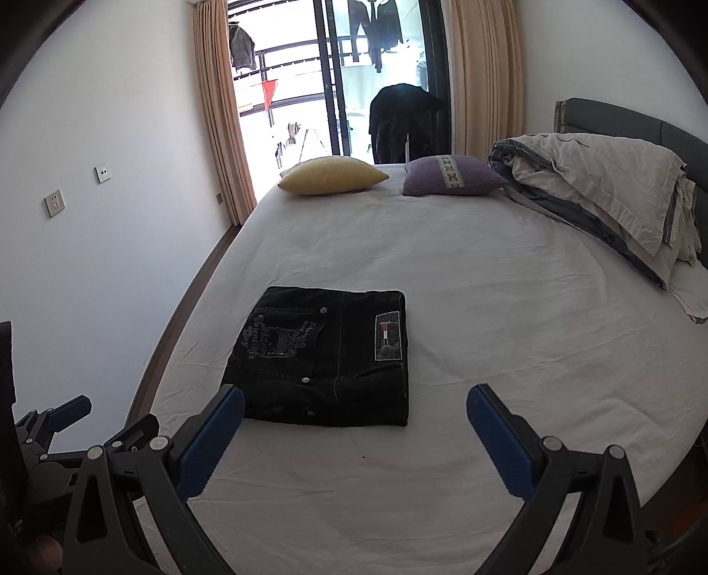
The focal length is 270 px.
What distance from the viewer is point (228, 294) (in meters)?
0.56

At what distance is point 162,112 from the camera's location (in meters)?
1.02

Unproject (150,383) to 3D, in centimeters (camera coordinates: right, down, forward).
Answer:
(-104.9, 39.8, 108.2)

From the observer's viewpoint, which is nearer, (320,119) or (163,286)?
(163,286)

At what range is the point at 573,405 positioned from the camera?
11.64 inches

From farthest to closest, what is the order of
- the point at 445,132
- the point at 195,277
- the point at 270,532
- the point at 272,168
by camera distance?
the point at 272,168 > the point at 445,132 > the point at 195,277 > the point at 270,532

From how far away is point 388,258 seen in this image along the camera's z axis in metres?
0.64

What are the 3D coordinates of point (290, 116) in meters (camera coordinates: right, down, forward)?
(-0.779, -2.380, 2.723)

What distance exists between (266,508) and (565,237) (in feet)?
3.71

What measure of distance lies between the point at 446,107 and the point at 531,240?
2272mm

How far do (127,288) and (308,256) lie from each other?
1.00 meters

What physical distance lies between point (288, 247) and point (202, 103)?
6.206 ft

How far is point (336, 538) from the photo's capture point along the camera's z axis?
0.717 feet

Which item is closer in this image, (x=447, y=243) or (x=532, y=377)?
(x=532, y=377)

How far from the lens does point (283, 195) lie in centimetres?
110.2

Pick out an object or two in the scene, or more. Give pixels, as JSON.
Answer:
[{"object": "glass balcony door", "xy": [354, 89]}, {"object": "side wall", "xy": [111, 221]}]

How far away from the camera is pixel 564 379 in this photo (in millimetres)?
336

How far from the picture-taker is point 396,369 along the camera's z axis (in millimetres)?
355
